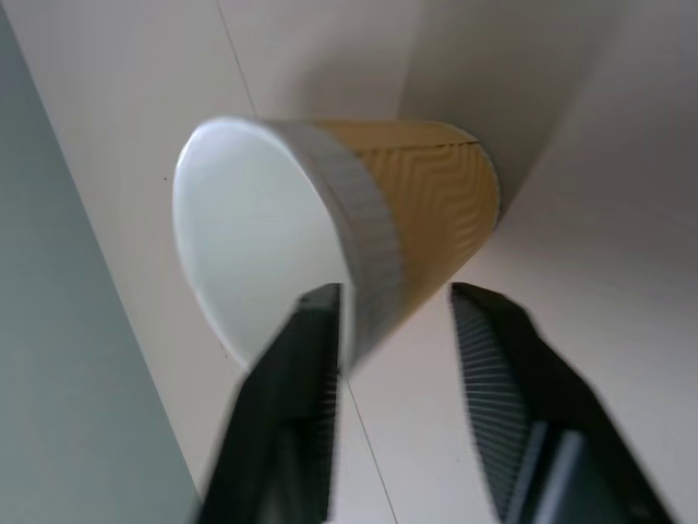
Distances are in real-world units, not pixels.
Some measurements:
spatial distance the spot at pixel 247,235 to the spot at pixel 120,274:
44.9 cm
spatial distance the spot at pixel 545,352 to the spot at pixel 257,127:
8.0 cm
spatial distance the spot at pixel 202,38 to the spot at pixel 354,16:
12.1 cm
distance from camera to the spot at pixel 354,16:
17.6 cm
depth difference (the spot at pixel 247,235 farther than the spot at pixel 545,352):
6.9 cm
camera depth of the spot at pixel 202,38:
25.2 cm
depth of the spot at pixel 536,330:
7.8 cm
